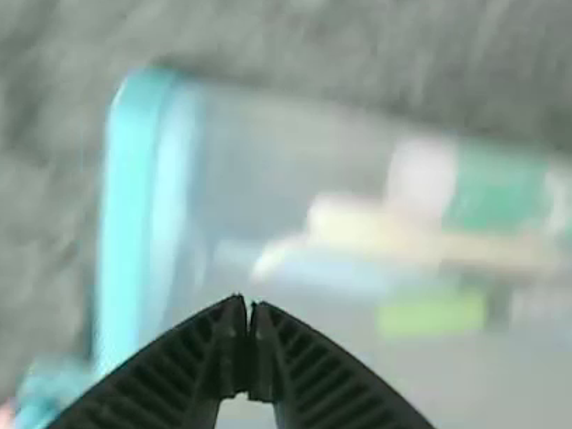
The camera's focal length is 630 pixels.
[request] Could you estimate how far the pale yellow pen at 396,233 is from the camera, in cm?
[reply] 17 cm.
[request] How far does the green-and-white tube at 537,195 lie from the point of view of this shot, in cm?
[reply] 17 cm.
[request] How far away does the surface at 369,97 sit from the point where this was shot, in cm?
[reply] 16 cm.
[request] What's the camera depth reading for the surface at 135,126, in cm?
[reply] 16 cm.
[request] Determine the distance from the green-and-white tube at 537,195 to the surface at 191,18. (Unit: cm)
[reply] 10 cm.
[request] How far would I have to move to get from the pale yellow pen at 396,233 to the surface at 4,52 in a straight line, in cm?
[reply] 11 cm.
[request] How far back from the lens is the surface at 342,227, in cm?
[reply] 17 cm.
